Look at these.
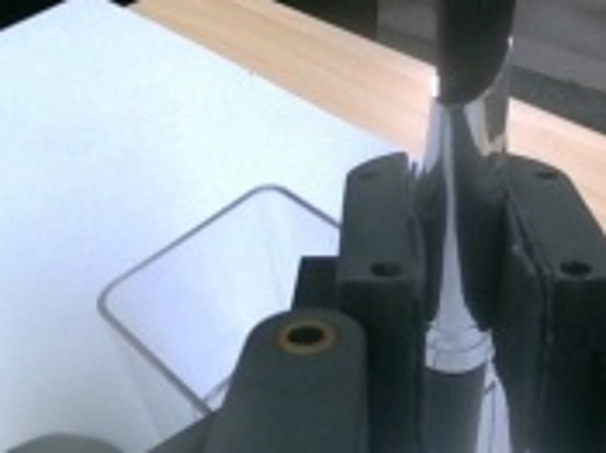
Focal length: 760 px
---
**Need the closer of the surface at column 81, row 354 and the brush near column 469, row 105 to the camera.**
The brush near column 469, row 105

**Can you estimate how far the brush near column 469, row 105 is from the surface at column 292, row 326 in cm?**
2.9 centimetres

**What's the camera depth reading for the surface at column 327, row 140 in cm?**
39.9 centimetres

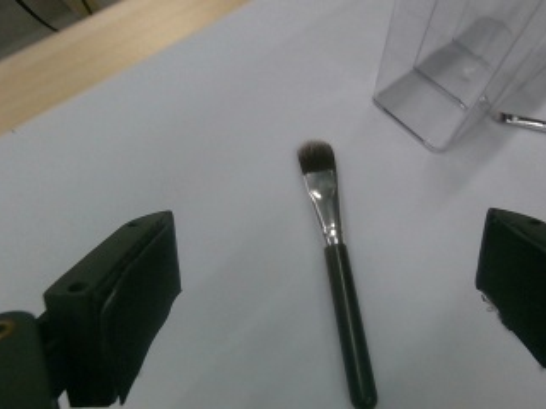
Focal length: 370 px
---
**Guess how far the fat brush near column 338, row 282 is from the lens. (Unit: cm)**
17.7 centimetres

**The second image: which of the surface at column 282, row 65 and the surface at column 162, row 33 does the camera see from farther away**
The surface at column 162, row 33

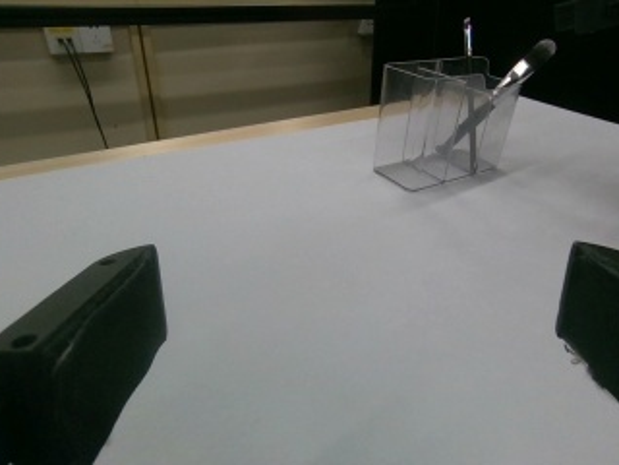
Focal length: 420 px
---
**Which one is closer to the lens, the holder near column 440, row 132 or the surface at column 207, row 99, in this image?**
The holder near column 440, row 132

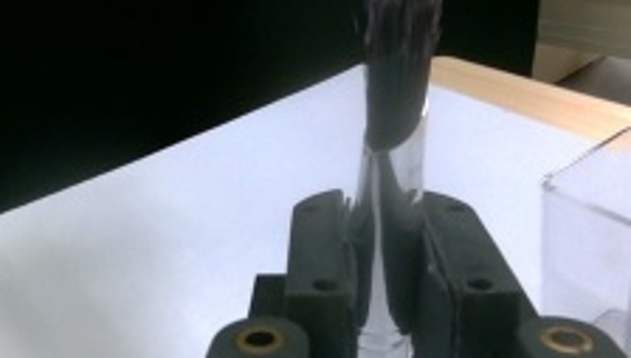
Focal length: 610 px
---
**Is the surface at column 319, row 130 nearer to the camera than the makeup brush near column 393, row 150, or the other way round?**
The makeup brush near column 393, row 150

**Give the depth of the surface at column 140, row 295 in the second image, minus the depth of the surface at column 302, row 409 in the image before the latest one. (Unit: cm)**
-11.3 centimetres

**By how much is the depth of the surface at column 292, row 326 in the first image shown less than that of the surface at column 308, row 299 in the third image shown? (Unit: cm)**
18.3 centimetres

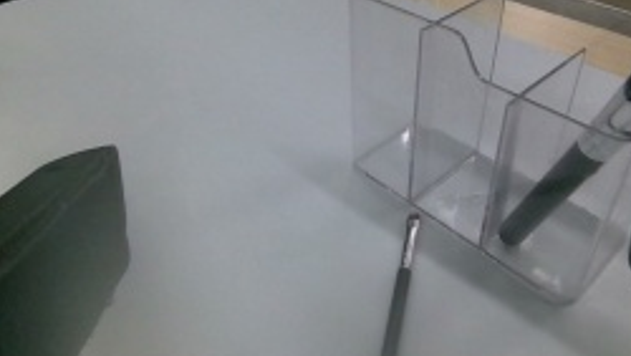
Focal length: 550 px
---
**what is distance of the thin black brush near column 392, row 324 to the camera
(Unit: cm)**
21.9 centimetres

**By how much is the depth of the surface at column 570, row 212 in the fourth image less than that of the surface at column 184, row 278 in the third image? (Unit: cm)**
4.9 centimetres

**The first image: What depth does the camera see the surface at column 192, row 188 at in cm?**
38.5 centimetres

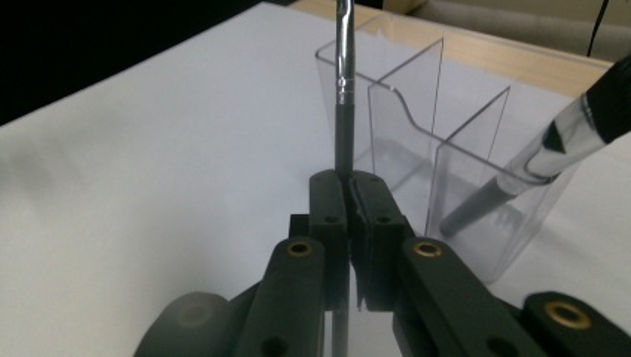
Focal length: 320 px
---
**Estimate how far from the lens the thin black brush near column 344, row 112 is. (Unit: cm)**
8.8 centimetres

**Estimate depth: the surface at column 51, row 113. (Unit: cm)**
40.4 centimetres

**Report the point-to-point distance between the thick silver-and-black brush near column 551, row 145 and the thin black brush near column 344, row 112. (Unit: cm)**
7.3 centimetres

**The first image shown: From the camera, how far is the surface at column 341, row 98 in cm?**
46.7 centimetres

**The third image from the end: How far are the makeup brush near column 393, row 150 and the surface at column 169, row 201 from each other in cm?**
40.7 centimetres

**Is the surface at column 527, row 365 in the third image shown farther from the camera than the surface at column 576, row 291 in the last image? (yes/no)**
Yes

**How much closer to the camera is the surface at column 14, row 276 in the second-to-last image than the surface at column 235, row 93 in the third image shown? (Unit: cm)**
153.7 centimetres

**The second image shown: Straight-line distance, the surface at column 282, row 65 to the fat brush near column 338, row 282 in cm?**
15.4 centimetres

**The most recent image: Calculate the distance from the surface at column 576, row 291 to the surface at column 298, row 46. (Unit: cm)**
36.1 centimetres

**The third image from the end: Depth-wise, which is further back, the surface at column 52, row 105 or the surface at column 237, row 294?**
The surface at column 52, row 105

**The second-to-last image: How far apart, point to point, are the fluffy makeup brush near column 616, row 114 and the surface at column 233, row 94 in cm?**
23.7 centimetres

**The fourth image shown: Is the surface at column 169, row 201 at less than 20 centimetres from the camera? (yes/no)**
No

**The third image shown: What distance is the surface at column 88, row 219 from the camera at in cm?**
32.2 centimetres

